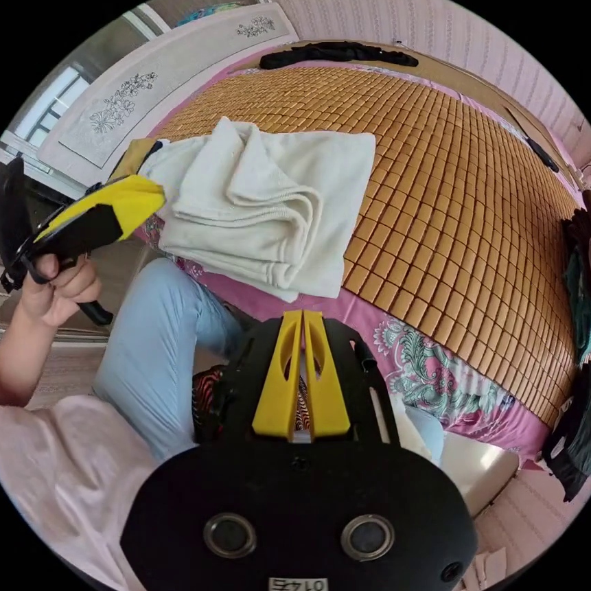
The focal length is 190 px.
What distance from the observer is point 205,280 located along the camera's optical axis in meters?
0.374

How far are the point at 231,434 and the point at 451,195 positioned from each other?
0.471 metres

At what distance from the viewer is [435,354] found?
247mm

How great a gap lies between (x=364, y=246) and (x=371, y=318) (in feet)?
0.390

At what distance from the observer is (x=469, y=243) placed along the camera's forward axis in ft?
0.839

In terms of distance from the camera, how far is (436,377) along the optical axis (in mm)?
243

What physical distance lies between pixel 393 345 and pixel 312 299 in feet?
0.488

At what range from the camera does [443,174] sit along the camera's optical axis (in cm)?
29.1

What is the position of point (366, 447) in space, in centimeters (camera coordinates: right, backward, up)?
(2.1, -4.3, -4.4)

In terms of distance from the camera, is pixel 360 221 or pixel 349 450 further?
pixel 360 221

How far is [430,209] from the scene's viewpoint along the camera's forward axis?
28.4 cm

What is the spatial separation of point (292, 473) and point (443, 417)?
362 mm

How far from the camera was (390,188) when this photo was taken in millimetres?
309

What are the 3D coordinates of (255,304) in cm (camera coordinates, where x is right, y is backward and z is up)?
(-7.2, -33.5, -1.5)

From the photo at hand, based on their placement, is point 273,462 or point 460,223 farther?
point 460,223

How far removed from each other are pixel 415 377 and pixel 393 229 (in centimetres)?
24.8

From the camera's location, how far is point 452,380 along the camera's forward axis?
232 millimetres

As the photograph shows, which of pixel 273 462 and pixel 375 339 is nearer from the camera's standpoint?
pixel 273 462

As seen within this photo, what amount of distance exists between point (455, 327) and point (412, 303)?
85mm

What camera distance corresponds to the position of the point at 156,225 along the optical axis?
0.443 m

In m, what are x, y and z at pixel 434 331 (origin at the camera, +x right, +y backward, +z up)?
(0.216, -0.249, -0.052)
